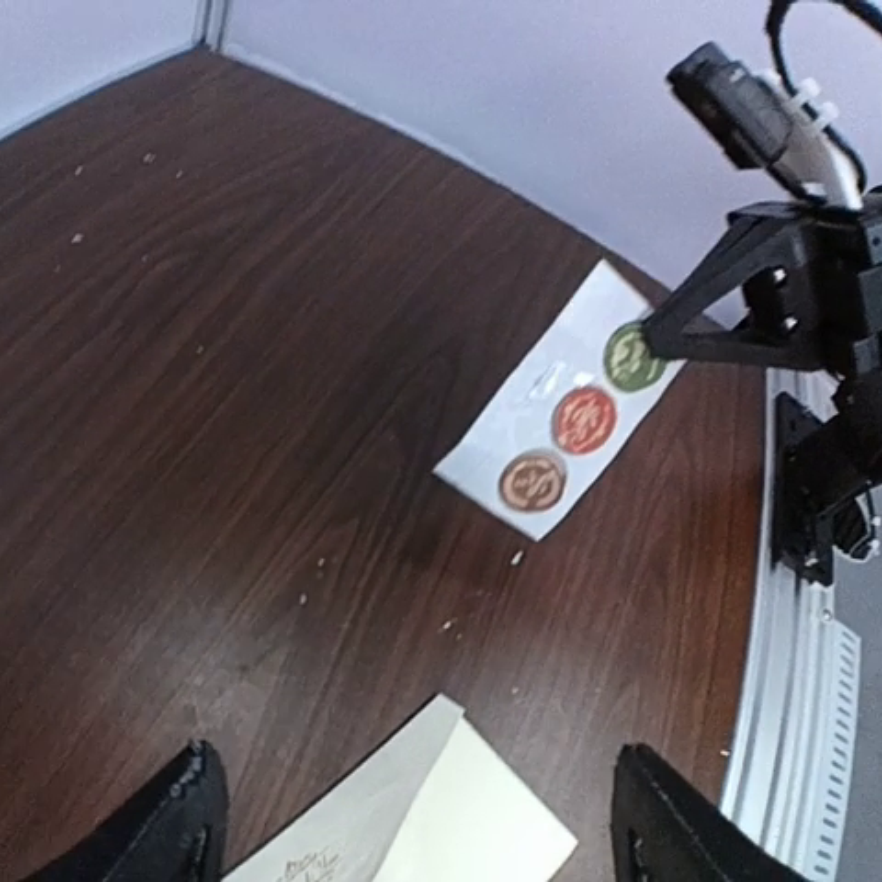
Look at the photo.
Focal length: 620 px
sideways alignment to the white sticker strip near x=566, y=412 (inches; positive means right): 2.5
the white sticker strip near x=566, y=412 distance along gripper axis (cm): 17.9
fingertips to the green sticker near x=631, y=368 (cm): 20.3
